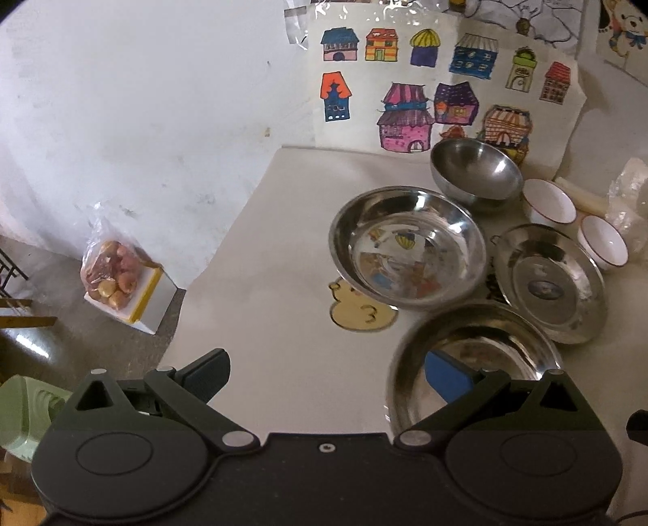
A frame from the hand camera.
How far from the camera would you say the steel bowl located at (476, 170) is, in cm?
It's roughly 35.2 centimeters from the lens.
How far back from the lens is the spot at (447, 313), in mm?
About 253 millimeters.
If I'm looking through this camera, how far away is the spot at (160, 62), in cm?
35.6 centimeters from the camera.
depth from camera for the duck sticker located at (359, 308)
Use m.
About 0.295 meters from the camera.
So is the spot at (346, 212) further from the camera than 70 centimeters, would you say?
no
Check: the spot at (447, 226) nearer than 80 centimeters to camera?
yes
